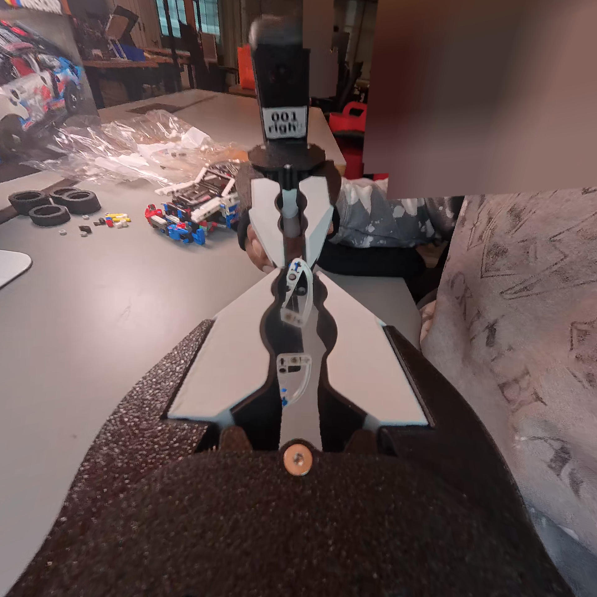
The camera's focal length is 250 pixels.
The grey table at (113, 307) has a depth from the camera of 26.9 centimeters.
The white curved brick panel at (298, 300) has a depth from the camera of 16.9 centimeters.
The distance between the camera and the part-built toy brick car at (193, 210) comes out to 39.1 centimeters.
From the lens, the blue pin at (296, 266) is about 15.9 centimeters away.
